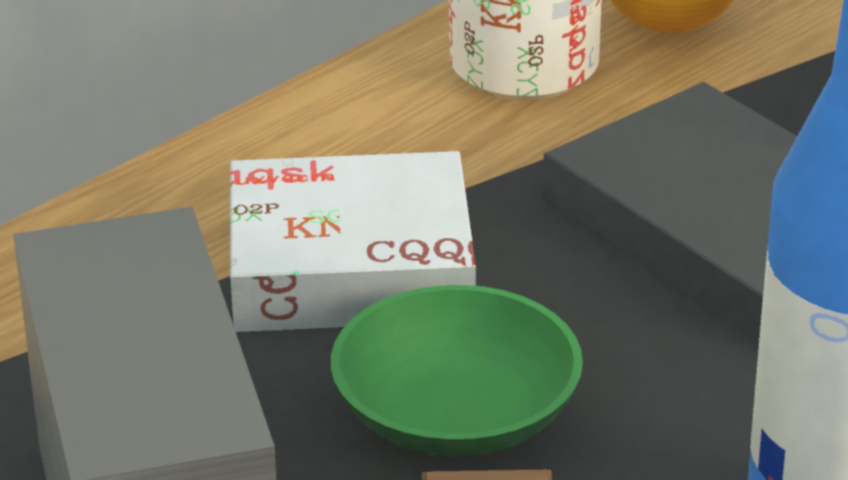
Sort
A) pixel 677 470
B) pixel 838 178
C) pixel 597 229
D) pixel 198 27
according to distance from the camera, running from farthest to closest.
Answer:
pixel 198 27
pixel 597 229
pixel 677 470
pixel 838 178

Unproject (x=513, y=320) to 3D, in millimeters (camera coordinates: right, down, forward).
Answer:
(32, 29, 901)

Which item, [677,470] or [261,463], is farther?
[677,470]

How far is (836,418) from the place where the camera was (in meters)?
0.76

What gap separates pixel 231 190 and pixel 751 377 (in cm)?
20.8

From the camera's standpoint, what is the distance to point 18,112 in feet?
4.03

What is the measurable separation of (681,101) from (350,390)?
0.722 feet

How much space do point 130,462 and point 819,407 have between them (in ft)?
0.68

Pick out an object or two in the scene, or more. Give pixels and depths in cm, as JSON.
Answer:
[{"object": "bowl", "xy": [456, 369], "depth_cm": 89.9}]

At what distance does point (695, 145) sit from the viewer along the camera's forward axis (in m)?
0.99

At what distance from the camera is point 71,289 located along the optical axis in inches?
31.28

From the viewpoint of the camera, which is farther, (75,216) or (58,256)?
(75,216)

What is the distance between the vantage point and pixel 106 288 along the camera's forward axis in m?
0.80

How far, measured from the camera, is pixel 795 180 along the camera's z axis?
73.6cm

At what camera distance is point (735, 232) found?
93.7 cm

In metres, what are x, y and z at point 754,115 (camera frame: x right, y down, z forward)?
(0.131, -0.049, 1.003)

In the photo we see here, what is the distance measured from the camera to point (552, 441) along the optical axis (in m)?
0.87

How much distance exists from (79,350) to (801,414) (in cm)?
22.0
